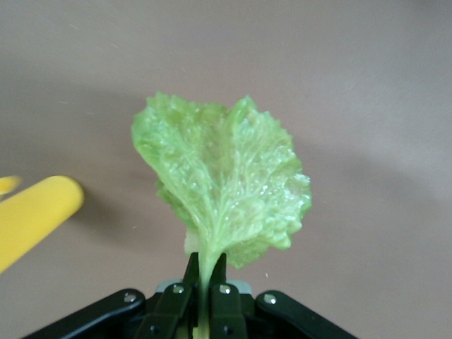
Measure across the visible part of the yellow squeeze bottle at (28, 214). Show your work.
Real size ~ 4.7 cm
Opposite edges: (13, 195), (46, 237)
Size in the image = sqrt((46 - 13)**2 + (237 - 195)**2) = 53 px
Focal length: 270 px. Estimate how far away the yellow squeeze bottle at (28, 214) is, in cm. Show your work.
Distance from the camera = focal length * real size / size in the image = 270 * 4.7 / 53 = 23.9 cm
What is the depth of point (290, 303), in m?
0.108
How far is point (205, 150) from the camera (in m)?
0.138
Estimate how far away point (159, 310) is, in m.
0.102
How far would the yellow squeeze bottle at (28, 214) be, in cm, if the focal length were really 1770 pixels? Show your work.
Distance from the camera = focal length * real size / size in the image = 1770 * 4.7 / 53 = 157.0 cm
